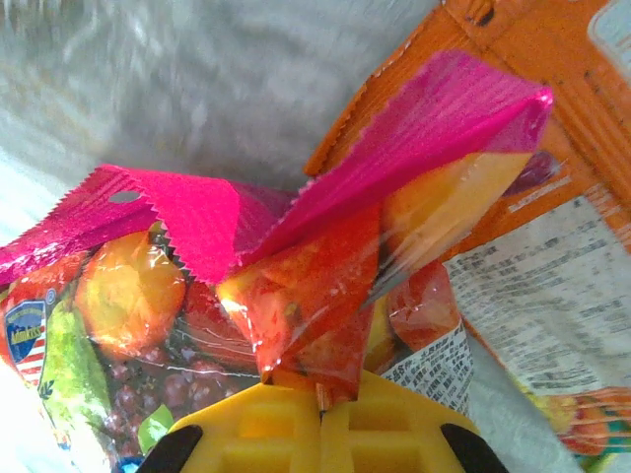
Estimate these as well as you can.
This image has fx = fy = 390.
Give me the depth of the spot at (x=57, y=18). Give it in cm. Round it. About 12 cm
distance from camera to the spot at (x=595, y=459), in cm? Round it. About 16 cm
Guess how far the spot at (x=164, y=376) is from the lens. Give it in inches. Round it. About 4 in
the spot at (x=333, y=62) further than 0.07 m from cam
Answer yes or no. Yes
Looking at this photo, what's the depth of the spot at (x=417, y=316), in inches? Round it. About 4 in
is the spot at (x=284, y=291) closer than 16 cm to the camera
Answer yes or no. Yes
